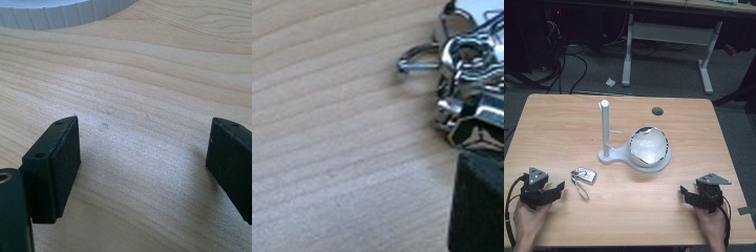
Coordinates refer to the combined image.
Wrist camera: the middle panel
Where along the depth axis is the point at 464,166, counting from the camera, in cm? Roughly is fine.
Approx. 10 cm.
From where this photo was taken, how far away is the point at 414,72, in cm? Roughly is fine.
Approx. 16 cm.
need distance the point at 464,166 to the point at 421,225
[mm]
Approx. 34 mm.
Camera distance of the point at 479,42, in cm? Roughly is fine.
Approx. 15 cm.
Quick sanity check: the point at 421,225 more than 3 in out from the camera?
Yes.
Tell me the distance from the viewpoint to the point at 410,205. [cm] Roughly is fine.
Approx. 13 cm.
